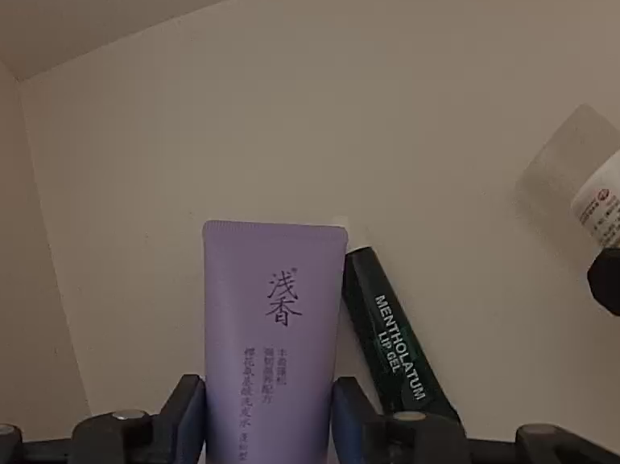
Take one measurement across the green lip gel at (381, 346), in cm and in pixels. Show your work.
Physical size ≈ 1.8 cm
Edges: (364, 355), (413, 331)
Apparent size = √((413 - 364)² + (355 - 331)²) = 55 px
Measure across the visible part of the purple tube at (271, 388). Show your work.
Physical size ≈ 2.8 cm
Edges: (206, 386), (331, 391)
Apparent size = √((331 - 206)² + (391 - 386)²) = 125 px
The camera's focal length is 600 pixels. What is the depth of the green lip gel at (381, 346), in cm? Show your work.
Depth = focal length · physical size / apparent size = 600 · 1.8 / 55 = 19.6 cm
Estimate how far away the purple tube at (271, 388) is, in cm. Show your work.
Depth = focal length · physical size / apparent size = 600 · 2.8 / 125 = 13.4 cm
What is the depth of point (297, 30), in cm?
25.1
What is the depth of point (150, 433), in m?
0.105
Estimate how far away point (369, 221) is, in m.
0.220
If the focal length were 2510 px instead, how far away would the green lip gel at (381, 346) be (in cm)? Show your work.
Depth = focal length · physical size / apparent size = 2510 · 1.8 / 55 = 82.1 cm
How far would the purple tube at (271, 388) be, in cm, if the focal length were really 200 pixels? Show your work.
Depth = focal length · physical size / apparent size = 200 · 2.8 / 125 = 4.5 cm
